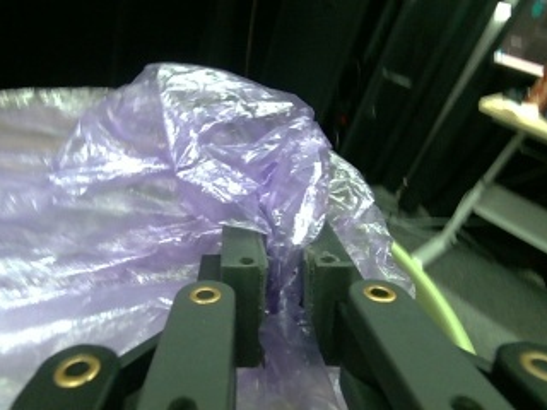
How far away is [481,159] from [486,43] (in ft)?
1.675

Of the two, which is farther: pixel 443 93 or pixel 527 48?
pixel 443 93

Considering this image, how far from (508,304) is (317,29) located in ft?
4.577

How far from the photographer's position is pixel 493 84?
1.709 metres

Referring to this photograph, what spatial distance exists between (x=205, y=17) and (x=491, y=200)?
143.4 cm

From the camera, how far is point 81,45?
1.213 metres

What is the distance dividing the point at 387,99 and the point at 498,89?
543 millimetres

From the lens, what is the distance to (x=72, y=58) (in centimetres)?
121.3

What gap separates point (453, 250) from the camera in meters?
1.904

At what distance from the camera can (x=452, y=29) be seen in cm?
178.7

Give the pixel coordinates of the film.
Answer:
(202,135)

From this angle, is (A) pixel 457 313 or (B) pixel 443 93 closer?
(A) pixel 457 313

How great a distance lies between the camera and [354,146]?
164.9cm

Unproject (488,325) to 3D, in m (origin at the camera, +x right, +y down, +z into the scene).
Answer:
(0.831, 0.471, 1.526)

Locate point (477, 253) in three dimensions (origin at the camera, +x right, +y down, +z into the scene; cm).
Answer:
(101.1, 24.3, 194.6)

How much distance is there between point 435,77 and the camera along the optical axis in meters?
1.894

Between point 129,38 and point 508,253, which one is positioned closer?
point 129,38

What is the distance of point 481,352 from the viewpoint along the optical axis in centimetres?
139.5
